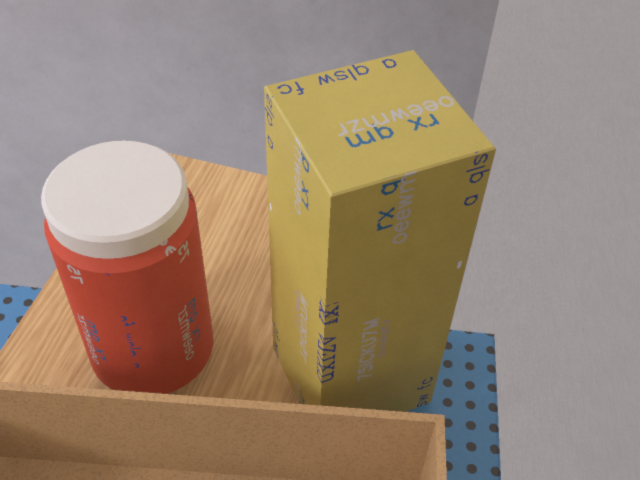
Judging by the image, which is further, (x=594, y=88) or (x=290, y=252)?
(x=594, y=88)

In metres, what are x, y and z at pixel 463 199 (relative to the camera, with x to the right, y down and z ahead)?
(0.058, -0.016, 0.324)

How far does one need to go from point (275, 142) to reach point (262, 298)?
181 millimetres

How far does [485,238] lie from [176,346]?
4.725 feet

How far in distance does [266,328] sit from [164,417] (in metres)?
0.119

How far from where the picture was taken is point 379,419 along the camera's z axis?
0.366m

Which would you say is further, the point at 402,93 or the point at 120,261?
the point at 120,261

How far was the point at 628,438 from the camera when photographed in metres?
1.472

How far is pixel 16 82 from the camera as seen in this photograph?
0.803 m

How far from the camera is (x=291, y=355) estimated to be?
43.3 centimetres

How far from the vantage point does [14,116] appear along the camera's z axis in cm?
83.8

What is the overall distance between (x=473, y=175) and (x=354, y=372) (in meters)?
0.127

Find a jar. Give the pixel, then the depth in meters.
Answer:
(131, 264), 0.364 meters

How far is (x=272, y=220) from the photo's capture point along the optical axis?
38.5 cm

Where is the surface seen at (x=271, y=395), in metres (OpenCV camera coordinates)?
(-0.028, 0.089, 0.456)

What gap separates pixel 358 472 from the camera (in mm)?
408

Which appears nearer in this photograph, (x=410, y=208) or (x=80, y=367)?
(x=410, y=208)

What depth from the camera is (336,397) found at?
0.403m
